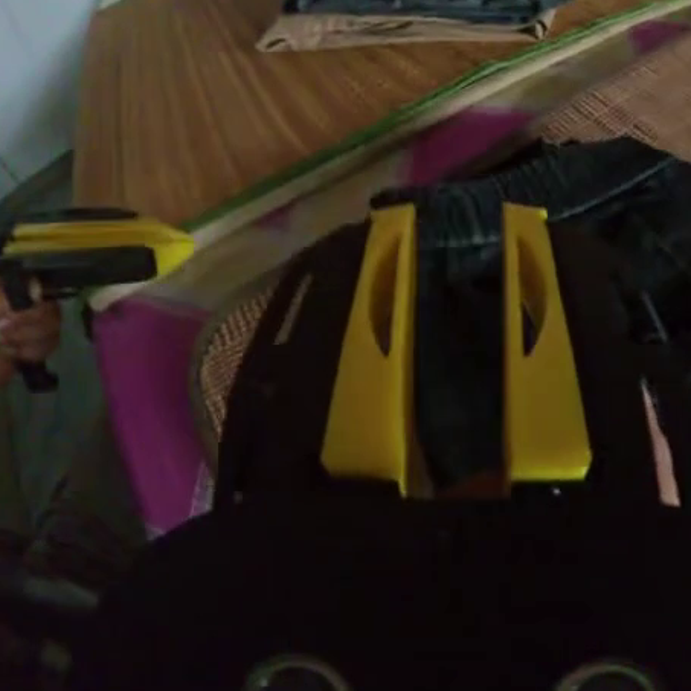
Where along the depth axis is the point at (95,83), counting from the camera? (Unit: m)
The camera is separated from the point at (95,83) by 0.763 m.
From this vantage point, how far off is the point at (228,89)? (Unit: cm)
The point at (228,89) has a depth from the camera of 59.4 cm.
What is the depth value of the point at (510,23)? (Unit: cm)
The camera is separated from the point at (510,23) by 46.6 cm.
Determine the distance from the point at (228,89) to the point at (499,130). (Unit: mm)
Measured point to point, the point at (228,89) and the point at (499,130) are 429 mm apart.
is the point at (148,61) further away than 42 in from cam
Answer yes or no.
no
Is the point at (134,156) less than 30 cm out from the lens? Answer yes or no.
no
